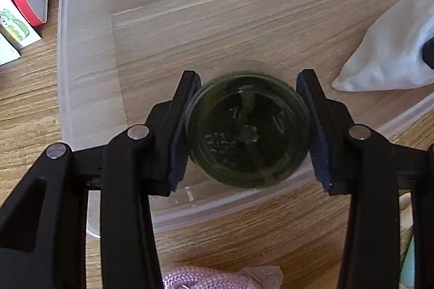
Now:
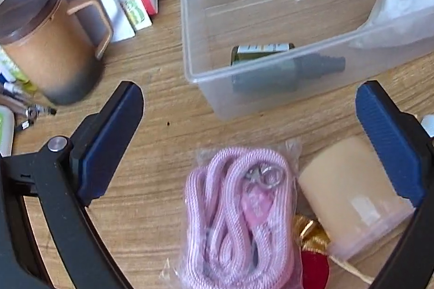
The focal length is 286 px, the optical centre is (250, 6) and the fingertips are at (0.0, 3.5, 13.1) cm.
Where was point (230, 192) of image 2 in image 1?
out of view
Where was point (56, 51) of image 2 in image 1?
out of view
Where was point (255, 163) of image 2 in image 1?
out of view
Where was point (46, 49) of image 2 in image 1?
out of view
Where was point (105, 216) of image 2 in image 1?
out of view
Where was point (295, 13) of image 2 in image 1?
[246, 25]
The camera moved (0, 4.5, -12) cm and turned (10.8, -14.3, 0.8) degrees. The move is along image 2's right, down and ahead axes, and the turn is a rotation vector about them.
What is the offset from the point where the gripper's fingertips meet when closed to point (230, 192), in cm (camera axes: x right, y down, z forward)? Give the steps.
Same point in image 1: out of view, so can't triangulate
Estimated depth ≈ 16.0 cm
Right of the camera ≈ -1.3 cm
Down from the camera ≈ 12.3 cm
From the fingertips = (right, down, depth) - fingertips = (-1.3, 12.3, 16.0) - (0.0, 3.5, 13.1) = (-1.3, 8.8, 2.9) cm
Between the fingers? no
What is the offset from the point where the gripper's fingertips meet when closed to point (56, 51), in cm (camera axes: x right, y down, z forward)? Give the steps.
Same point in image 1: out of view, so can't triangulate
Estimated depth ≈ 21.8 cm
Right of the camera ≈ -17.9 cm
Down from the camera ≈ 4.2 cm
From the fingertips = (right, down, depth) - fingertips = (-17.9, 4.2, 21.8) - (0.0, 3.5, 13.1) = (-17.9, 0.7, 8.7) cm
Between the fingers? no
